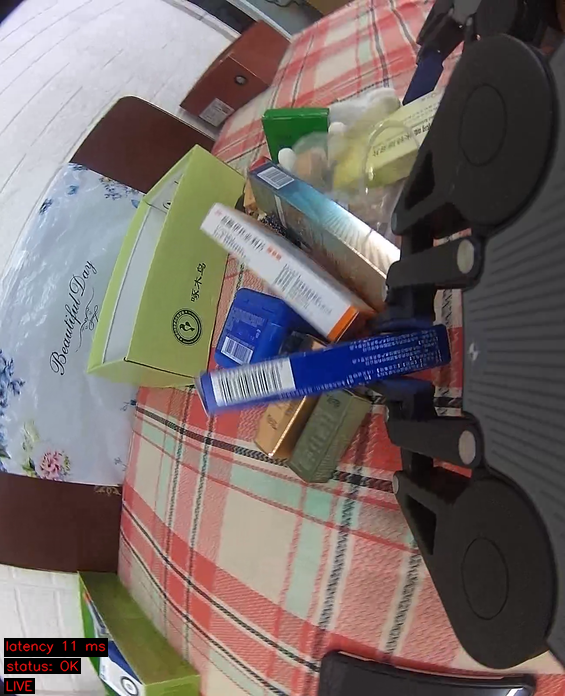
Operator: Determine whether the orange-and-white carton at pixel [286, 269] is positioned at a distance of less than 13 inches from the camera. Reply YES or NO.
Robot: YES
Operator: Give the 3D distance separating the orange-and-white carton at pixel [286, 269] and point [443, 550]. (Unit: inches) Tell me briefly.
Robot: Somewhere around 5.5 inches.
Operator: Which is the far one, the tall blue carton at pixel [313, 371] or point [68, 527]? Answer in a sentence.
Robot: Point [68, 527] is deeper.
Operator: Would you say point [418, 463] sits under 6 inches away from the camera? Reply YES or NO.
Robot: YES
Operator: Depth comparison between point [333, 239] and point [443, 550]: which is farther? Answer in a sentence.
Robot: Point [333, 239] is further away.
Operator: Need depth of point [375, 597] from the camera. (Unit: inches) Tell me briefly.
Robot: 5.7 inches or so.
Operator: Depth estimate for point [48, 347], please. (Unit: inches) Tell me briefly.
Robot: 14.1 inches.
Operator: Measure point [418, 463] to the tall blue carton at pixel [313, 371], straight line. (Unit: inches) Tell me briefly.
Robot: Close to 2.0 inches.
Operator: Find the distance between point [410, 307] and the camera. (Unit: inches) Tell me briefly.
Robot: Close to 3.9 inches.
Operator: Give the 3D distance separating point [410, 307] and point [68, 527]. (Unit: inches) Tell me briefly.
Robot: 21.0 inches or so.
